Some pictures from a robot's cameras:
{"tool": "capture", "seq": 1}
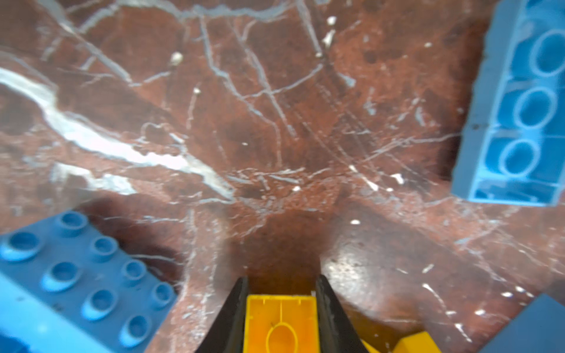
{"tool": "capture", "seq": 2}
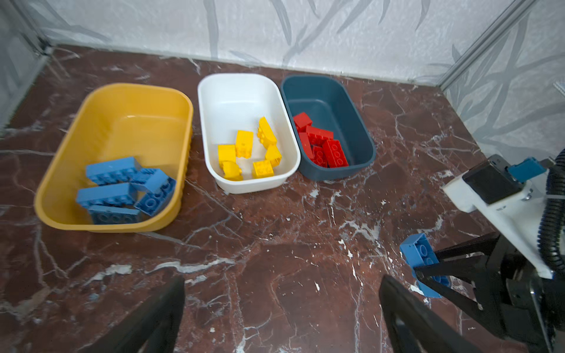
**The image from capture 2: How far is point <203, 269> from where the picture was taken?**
About 30.5 cm.

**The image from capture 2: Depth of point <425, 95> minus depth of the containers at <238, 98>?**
20.1 cm behind.

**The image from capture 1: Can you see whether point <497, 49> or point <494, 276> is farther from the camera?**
Point <494, 276>, I'd say.

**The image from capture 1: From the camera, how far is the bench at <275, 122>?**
The depth is 8.2 cm.

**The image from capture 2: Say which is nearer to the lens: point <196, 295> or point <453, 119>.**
Point <196, 295>, it seems.

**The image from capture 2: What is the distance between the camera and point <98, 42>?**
I'd estimate 48.9 cm.

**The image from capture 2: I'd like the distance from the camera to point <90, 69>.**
Roughly 43.2 cm from the viewpoint.

